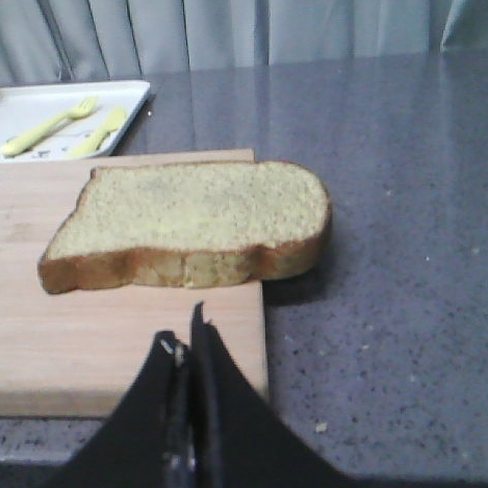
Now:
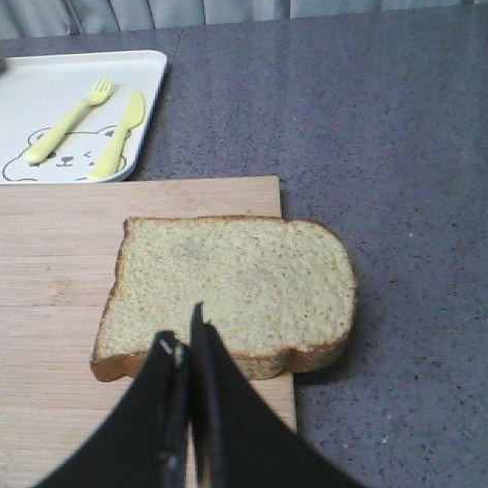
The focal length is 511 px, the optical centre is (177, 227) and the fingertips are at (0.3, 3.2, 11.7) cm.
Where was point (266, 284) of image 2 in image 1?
[235, 203]
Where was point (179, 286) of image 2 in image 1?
[142, 208]
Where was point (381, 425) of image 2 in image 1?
[361, 335]
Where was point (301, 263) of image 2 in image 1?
[272, 189]
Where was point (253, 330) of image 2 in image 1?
[218, 233]
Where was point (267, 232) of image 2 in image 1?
[238, 170]
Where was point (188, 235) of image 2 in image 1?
[157, 176]
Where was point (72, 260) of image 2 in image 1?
[34, 210]
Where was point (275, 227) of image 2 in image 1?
[246, 166]
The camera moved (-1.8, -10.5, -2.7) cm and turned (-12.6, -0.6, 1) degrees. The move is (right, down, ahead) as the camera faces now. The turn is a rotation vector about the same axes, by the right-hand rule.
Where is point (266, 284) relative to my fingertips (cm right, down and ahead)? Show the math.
Same point in image 1: (235, 203)
Lens distortion: small
Corrected for the turn = (235, 203) rotated by (12.6, 0.6, -1) degrees = (241, 86)
Parallax in y = 86 - 284 = -198 px
Pixels from centre = 86 - 227 = -141 px
Depth = (focal length * move down - pixels from centre * move ahead) / parallax = (511 * (-10.5) - (-141) * (-2.7)) / (-198) = (-5365.5 - 380.7) / (-198) = -5746.2 / (-198) = 29.0 cm
Right of the camera = (x - centre x) * depth / focal length = (266 - 177) * 29.0 / 511 = 5.1 cm
Down from the camera = (y - centre y) * depth / focal length = (284 - 227) * 29.0 / 511 = 3.2 cm
From the fingertips = (right, down, depth) - fingertips = (5.1, 3.2, 29.0) - (0.3, 3.2, 11.7) = (4.8, 0.0, 17.3) cm
Is that point where the fingertips would close? no
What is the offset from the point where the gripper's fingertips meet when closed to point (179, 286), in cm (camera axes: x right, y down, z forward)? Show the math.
Same point in image 1: (142, 208)
Lens distortion: small
Corrected for the turn = (142, 208) rotated by (12.6, 0.6, -1) degrees = (145, 93)
Parallax in y = 93 - 286 = -193 px
Pixels from centre = 93 - 227 = -134 px
Depth = (focal length * move down - pixels from centre * move ahead) / parallax = (511 * (-10.5) - (-134) * (-2.7)) / (-193) = (-5365.5 - 361.8) / (-193) = -5727.3 / (-193) = 29.7 cm
Right of the camera = (x - centre x) * depth / focal length = (179 - 177) * 29.7 / 511 = 0.1 cm
Down from the camera = (y - centre y) * depth / focal length = (286 - 227) * 29.7 / 511 = 3.4 cm
From the fingertips = (right, down, depth) - fingertips = (0.1, 3.4, 29.7) - (0.3, 3.2, 11.7) = (-0.2, 0.2, 18.0) cm
Is that point where the fingertips would close? no
